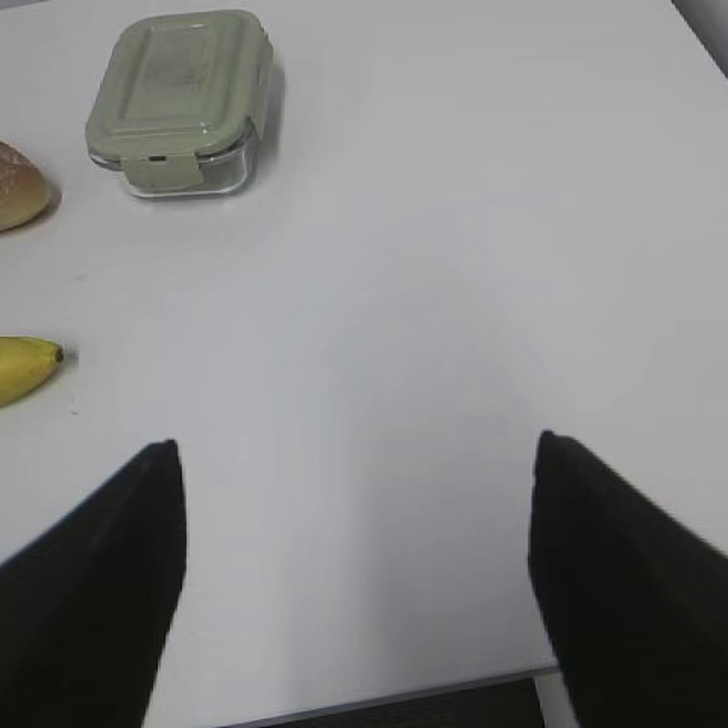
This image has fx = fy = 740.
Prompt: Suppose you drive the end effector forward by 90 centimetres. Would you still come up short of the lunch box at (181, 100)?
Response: no

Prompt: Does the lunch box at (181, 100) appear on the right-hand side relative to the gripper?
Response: no

